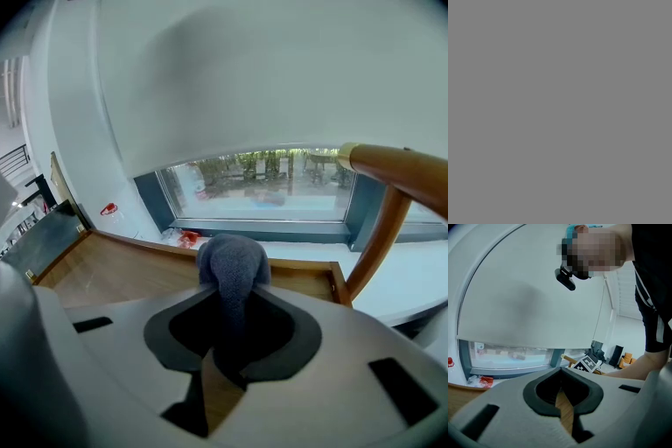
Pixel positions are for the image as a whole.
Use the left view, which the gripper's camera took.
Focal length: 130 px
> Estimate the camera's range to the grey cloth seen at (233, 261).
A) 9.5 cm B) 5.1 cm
A
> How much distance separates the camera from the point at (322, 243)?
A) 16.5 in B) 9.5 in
A
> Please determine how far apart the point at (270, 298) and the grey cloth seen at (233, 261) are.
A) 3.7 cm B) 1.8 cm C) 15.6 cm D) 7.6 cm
A
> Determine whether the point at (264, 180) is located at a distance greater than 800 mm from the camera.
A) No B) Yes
A
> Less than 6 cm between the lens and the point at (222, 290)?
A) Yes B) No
B
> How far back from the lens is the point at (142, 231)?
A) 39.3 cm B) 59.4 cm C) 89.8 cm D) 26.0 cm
B
